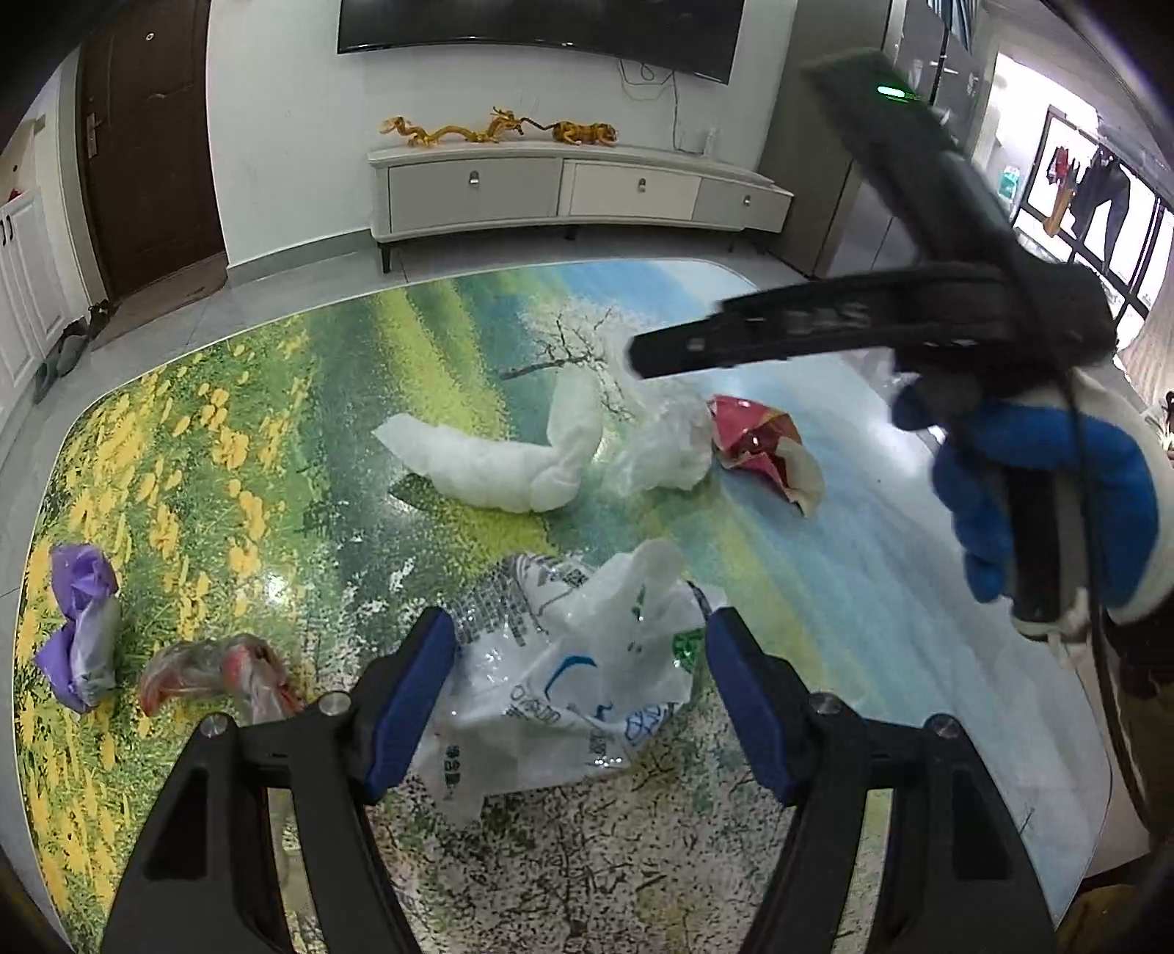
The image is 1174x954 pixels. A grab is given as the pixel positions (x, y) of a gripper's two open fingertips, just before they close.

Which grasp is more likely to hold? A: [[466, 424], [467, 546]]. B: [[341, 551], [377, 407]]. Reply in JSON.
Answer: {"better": "A", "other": "slips"}

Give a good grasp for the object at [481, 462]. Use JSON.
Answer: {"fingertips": [[483, 429], [489, 540]]}

